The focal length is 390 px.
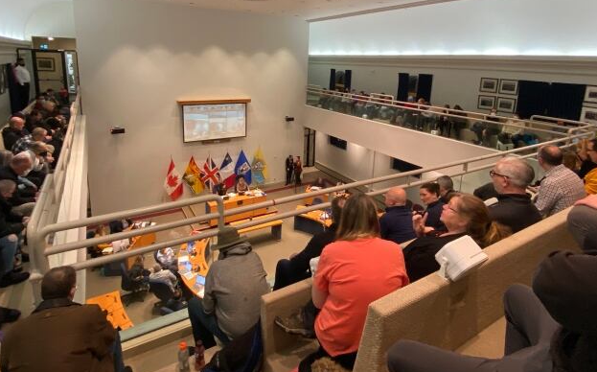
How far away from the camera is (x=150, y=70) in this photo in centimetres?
1188

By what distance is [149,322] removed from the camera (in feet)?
9.72

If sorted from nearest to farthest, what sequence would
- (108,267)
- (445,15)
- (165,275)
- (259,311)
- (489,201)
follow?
(259,311)
(489,201)
(165,275)
(108,267)
(445,15)

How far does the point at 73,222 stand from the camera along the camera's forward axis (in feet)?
7.65

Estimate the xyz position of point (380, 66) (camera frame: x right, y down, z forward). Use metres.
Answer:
(3.32, -4.78, 15.62)

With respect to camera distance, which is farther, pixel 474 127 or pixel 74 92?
pixel 74 92

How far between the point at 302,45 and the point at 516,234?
44.1 ft

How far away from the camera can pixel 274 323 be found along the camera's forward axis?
2.41m

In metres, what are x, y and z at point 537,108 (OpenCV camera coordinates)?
(6.43, -2.07, 10.24)

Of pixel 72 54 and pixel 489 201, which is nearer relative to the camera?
pixel 489 201

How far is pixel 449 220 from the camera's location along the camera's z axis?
7.45 ft

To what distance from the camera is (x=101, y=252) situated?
7.76 meters

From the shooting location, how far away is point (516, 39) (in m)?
10.6

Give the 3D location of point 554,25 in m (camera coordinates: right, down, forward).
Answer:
(6.47, -4.05, 9.64)

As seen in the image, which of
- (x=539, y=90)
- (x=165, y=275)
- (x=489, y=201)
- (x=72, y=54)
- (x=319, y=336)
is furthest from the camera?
(x=72, y=54)

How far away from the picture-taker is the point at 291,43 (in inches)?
559

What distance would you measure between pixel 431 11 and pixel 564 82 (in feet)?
17.1

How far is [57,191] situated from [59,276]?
1827 mm

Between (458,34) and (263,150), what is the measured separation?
754cm

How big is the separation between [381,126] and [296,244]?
14.5 feet

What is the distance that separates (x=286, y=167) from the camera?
49.3 feet

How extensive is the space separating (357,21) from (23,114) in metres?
12.9
